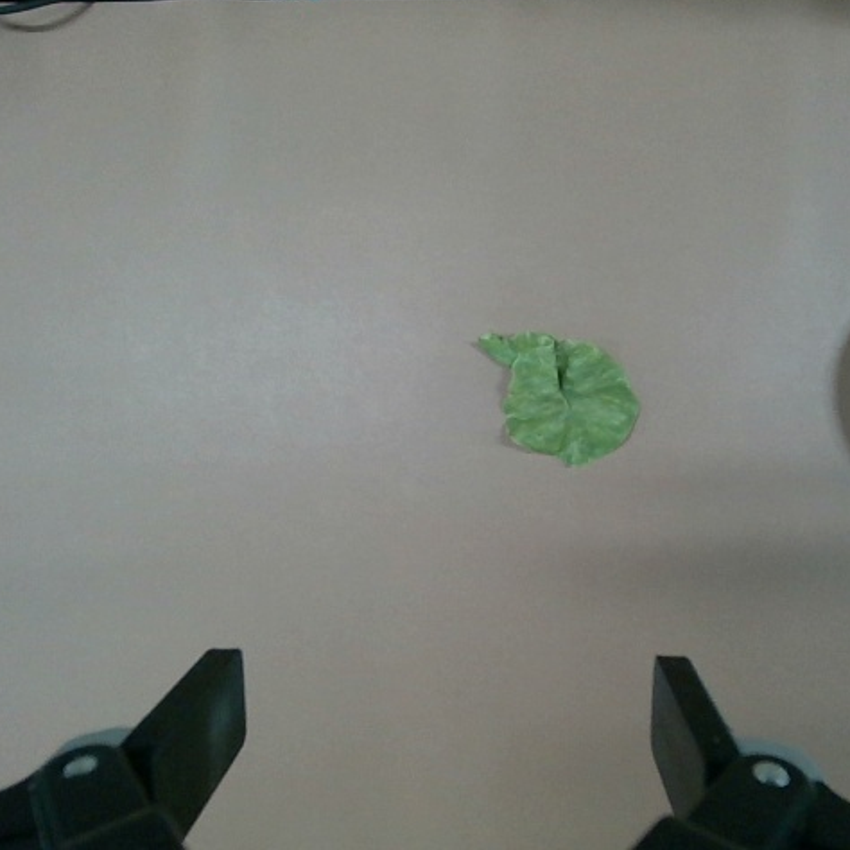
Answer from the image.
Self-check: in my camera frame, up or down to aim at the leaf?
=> up
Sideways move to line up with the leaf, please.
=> 7.4 centimetres right
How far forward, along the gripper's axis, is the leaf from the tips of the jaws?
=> approximately 43.2 centimetres
